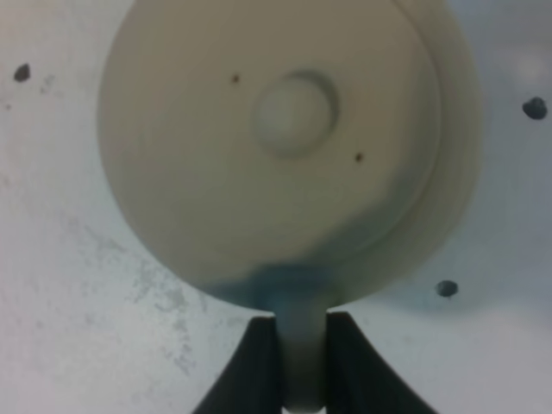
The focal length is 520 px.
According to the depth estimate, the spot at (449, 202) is eighteen centimetres from the camera.
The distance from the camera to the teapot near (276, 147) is seventeen centimetres.
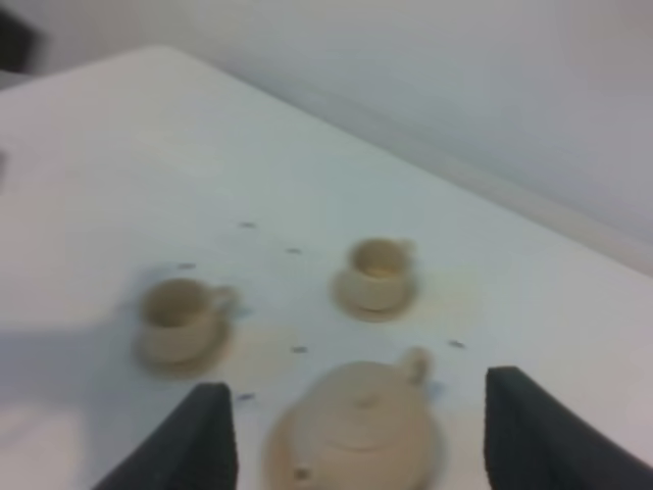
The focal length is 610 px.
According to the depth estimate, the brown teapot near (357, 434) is thirty-five centimetres from the camera.
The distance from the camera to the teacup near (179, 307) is forty-seven centimetres.
